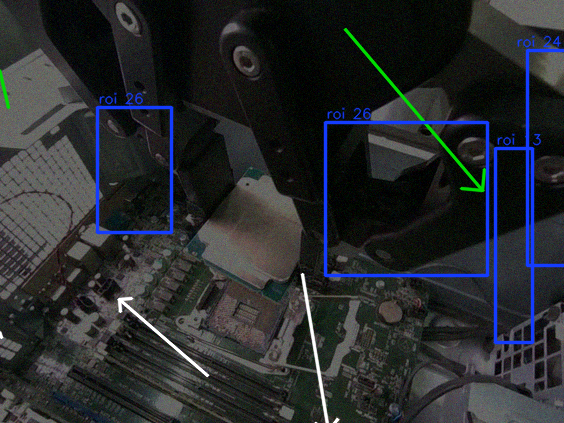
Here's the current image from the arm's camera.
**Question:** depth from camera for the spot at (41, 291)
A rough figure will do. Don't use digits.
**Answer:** twenty-nine centimetres

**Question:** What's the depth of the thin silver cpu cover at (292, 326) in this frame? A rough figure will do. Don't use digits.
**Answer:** twenty-nine centimetres

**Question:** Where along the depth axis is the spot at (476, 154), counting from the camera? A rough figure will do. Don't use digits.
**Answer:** six centimetres

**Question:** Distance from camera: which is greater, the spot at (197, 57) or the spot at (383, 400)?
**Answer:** the spot at (383, 400)

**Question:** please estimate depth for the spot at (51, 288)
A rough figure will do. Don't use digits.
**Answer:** twenty-nine centimetres

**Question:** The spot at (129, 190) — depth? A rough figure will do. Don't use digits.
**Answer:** thirty-five centimetres

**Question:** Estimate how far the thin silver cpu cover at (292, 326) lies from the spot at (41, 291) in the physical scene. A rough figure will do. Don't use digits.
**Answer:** twenty-one centimetres

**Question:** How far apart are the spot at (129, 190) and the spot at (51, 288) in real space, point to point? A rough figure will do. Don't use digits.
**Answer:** eleven centimetres

